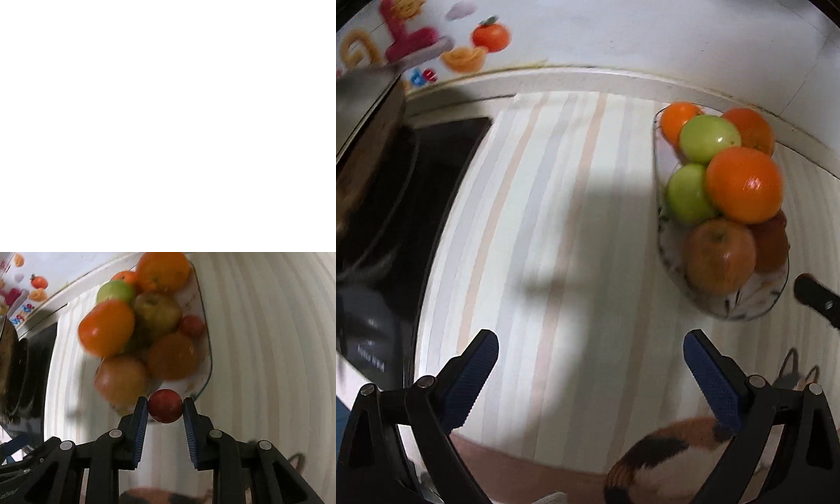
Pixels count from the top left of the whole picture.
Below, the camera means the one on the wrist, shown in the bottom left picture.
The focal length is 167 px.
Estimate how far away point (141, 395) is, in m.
0.174
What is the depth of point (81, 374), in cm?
28.4
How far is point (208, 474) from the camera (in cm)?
15.8
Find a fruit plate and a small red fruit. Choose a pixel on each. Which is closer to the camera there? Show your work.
Fruit plate: at (205, 349), depth ≈ 17.6 cm
Small red fruit: at (165, 409), depth ≈ 11.6 cm
Compare the depths: 11.6 < 17.6
Closer to the camera: small red fruit
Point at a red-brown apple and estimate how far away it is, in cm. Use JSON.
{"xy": [122, 382], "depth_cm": 16.4}
